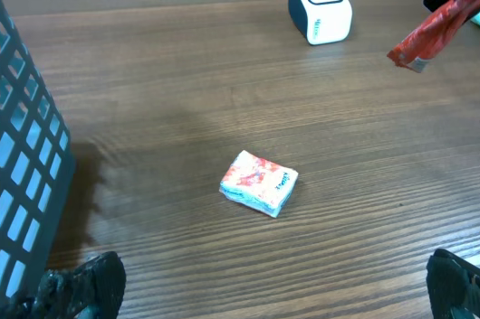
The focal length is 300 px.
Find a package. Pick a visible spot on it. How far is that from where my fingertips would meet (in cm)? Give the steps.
Where the fingertips would meet: at (274, 267), depth ≈ 9.5 cm
Package: at (256, 184), depth ≈ 31.2 cm
Forward = object depth − fingertip depth = 31.2 − 9.5 = 21.7 cm
Right of the fingertips ≈ -2.1 cm
Down from the fingertips ≈ -1.1 cm
Straight-line distance = √(forward² + right² + down²) = √(21.7² + (-2.1)² + (-1.1)²) = 21.8 cm
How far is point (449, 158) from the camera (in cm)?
39.1
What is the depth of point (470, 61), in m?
0.540
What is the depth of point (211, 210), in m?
0.323
